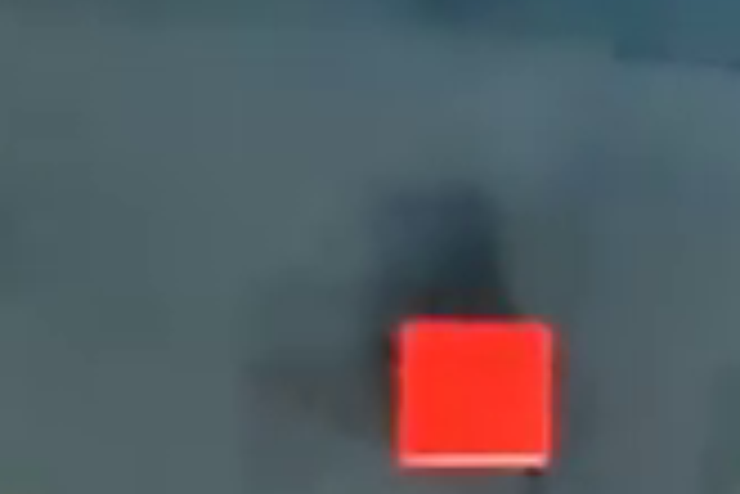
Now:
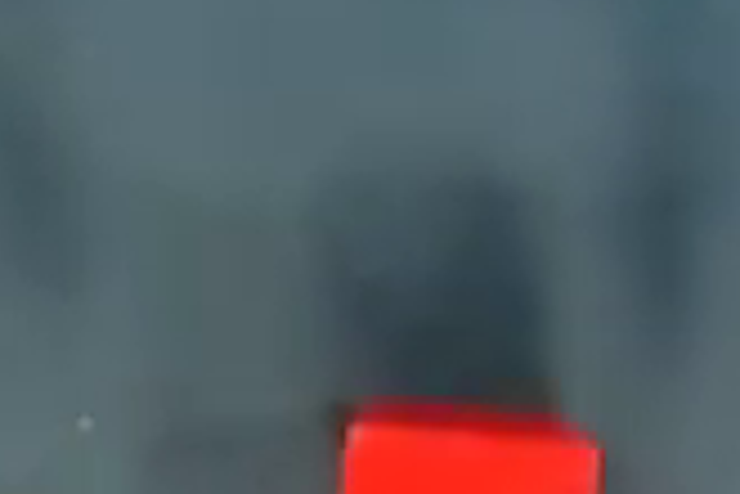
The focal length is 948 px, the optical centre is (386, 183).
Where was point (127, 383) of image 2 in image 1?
[246, 328]
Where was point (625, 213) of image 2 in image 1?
[555, 203]
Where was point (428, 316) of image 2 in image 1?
[437, 273]
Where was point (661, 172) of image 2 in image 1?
[575, 178]
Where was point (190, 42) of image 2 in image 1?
[275, 109]
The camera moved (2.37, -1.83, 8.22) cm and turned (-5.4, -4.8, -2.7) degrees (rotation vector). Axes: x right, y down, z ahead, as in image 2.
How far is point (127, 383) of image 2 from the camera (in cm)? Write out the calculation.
Same point in image 1: (246, 328)
Lens distortion: too large to triangulate
Estimated depth ≈ 13.6 cm
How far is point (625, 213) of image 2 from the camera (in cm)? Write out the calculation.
Same point in image 1: (555, 203)
Lens distortion: small
With the camera's turn undone = (555, 203) rotated by (5.4, 4.8, 2.7) degrees = (640, 123)
Disparity in y = 123 - 213 = -90 px
Pixels from centre = 123 - 183 = -60 px
Depth = (focal length * move down - pixels from centre * move ahead) / disparity = (948 * (-1.83) - (-60) * 8.22) / (-90) = (-1734.84 - (-493.2)) / (-90) = -1241.64 / (-90) = 13.8 cm
